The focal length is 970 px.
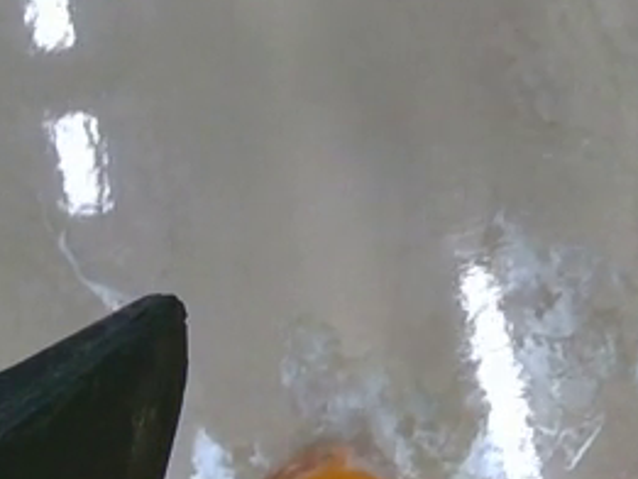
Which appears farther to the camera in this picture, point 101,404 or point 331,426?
point 331,426

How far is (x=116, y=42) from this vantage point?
384mm

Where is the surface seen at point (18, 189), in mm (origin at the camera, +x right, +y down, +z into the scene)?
(-112, -19, 381)

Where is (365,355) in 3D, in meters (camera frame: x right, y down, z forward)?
(0.018, 0.044, 0.368)

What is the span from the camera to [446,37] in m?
0.376

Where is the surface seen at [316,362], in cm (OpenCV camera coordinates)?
(0.0, 4.6, 36.9)

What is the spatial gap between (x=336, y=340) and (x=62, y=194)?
117mm

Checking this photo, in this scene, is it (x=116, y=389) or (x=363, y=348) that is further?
(x=363, y=348)

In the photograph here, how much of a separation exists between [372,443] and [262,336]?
2.27 inches

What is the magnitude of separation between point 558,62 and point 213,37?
0.136 metres

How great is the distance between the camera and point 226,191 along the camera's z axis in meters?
0.377

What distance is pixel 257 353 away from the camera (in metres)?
0.371

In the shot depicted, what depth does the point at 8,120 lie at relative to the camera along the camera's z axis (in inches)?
15.10

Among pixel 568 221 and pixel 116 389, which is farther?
pixel 568 221

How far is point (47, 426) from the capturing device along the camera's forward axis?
0.106m

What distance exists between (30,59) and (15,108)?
20mm

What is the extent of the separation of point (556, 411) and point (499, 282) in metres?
0.054

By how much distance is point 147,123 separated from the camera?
38.0 cm

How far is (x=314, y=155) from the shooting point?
1.232 ft

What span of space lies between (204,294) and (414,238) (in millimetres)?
82

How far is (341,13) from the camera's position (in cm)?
37.9
